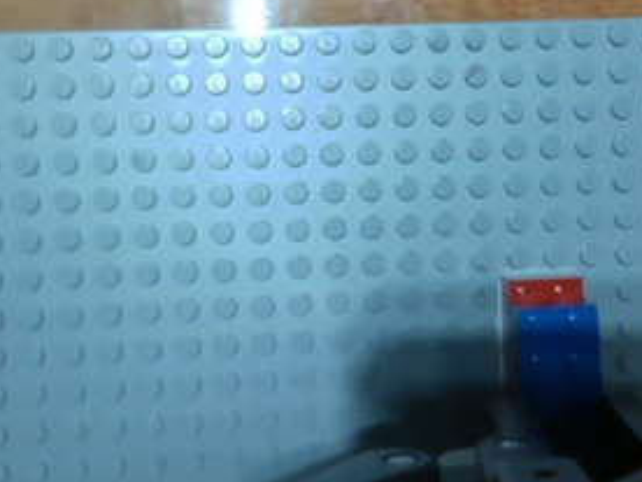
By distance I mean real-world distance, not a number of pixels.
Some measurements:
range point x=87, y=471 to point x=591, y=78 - 137 mm
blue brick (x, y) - x=559, y=359
